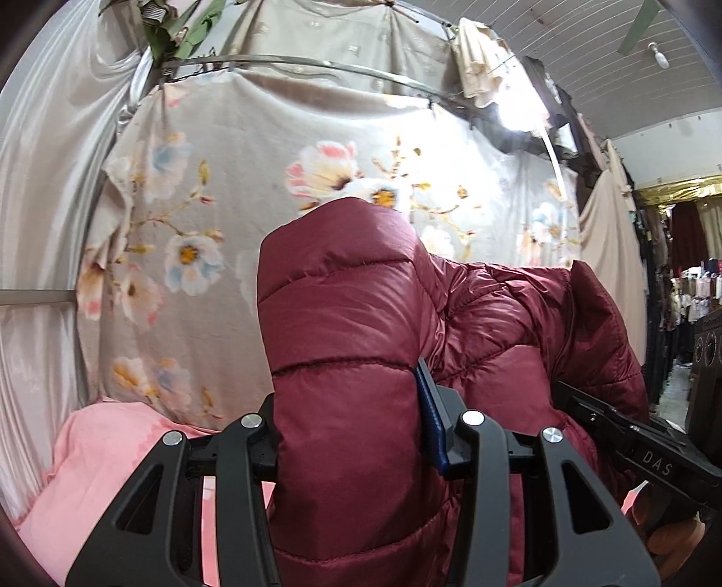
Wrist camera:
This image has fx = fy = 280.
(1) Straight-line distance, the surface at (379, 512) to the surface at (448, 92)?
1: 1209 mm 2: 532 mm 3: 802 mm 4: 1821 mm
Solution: 1
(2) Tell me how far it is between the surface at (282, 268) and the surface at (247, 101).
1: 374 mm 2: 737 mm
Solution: 2
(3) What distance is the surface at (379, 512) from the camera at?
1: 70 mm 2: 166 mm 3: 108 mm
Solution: 1
